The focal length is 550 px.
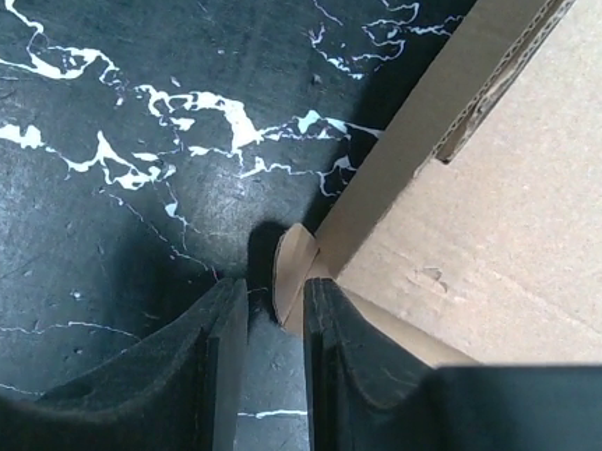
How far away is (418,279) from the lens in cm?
14.2

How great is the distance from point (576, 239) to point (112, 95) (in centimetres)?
12.9

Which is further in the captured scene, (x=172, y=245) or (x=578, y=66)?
(x=172, y=245)

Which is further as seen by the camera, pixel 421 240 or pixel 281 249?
pixel 281 249

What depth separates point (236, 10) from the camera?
0.158 m

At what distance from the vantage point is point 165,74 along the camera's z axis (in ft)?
0.502

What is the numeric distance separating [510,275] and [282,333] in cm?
6.8

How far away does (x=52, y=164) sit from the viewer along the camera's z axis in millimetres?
145

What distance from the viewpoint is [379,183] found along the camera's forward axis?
5.68 inches

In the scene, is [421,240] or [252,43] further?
[252,43]

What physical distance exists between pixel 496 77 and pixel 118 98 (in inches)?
3.84

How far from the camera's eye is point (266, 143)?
163mm

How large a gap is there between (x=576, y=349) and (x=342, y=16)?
12.1cm

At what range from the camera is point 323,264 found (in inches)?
6.00

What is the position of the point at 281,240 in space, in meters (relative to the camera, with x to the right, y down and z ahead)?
(-0.006, 0.005, 0.164)

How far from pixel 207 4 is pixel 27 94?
5.5 cm

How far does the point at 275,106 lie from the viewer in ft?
0.536

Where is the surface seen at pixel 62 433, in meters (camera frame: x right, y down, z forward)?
(-0.020, 0.017, 0.045)

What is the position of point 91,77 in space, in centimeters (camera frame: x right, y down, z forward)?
(-5.6, -4.0, 14.7)

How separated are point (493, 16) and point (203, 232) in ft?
0.314

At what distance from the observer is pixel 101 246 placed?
15.0cm
